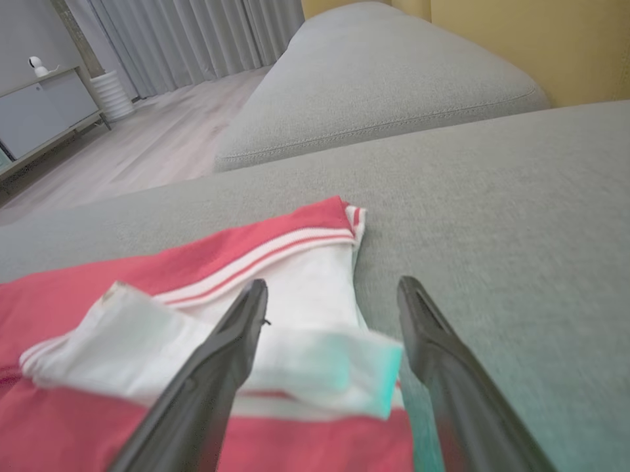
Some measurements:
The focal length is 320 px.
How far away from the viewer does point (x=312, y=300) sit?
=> Looks like 15.2 cm.
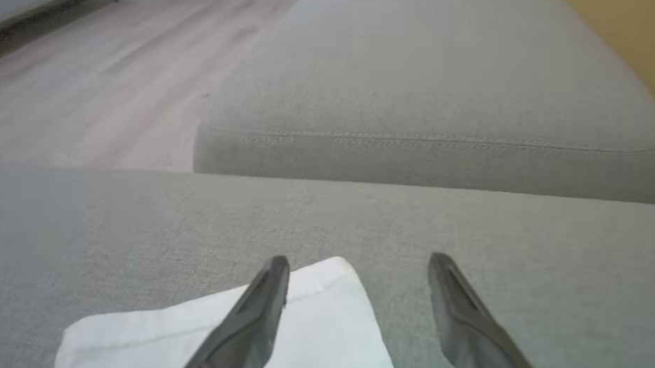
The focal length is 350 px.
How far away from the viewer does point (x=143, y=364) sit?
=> Looks like 14.1 cm.
